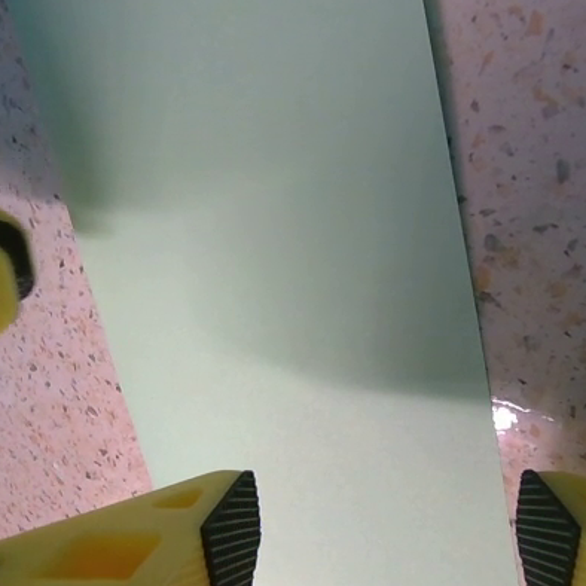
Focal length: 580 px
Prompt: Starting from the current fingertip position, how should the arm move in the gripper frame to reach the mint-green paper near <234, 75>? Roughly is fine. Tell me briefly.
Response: 3 cm left, 6 cm up and 5 cm forward, relative to the hand.

